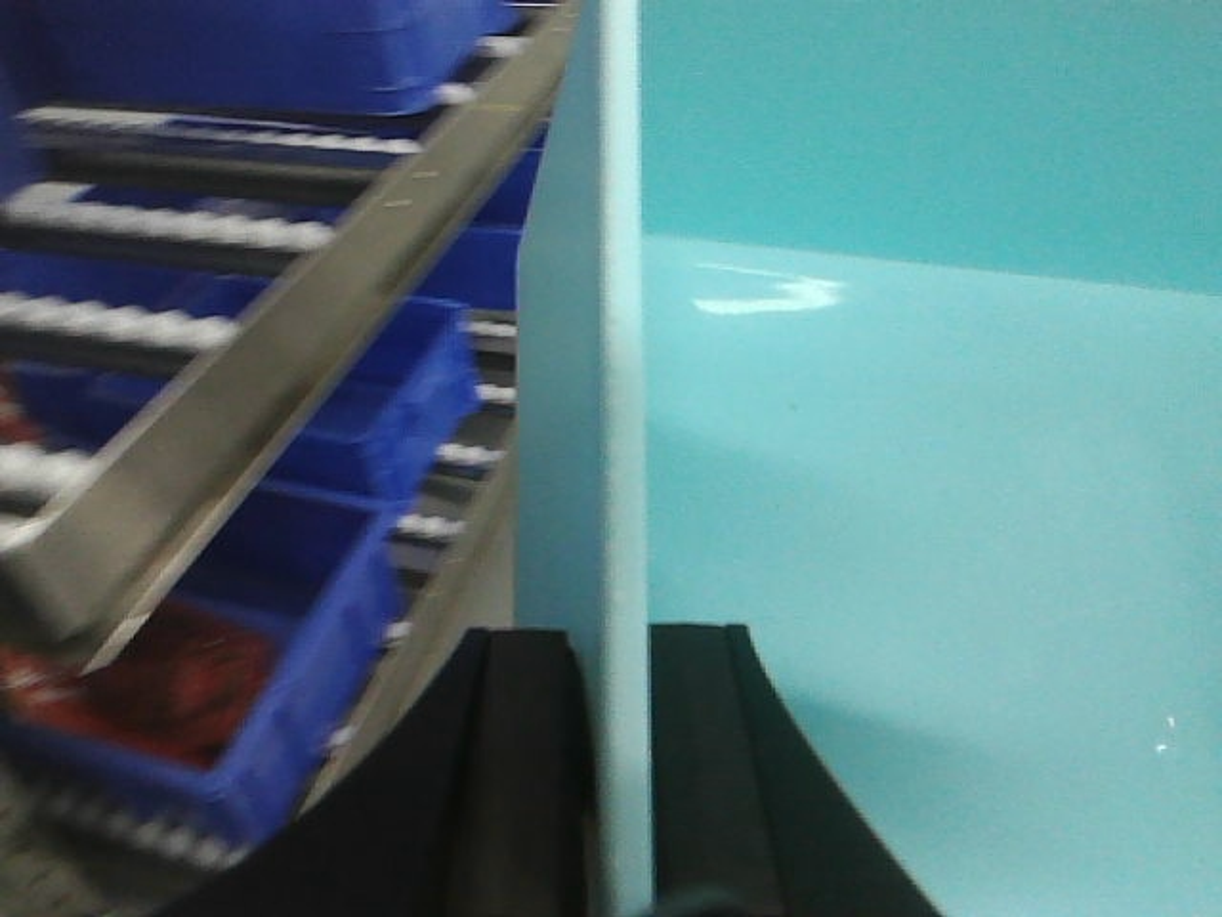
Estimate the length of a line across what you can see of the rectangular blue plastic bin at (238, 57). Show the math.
True size ≈ 33.2 cm
Edge pixels: (56, 57), (463, 57)
Size in pixels = 463 - 56 = 407 px
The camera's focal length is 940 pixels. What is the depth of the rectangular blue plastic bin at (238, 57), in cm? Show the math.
Depth = focal length × true size / size in pixels = 940 × 33.2 / 407 = 76.7 cm
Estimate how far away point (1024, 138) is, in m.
0.238
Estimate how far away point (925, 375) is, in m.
0.238
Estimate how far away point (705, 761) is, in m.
0.086
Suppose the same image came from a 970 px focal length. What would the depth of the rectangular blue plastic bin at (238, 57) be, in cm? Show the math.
Depth = focal length × true size / size in pixels = 970 × 33.2 / 407 = 79.1 cm
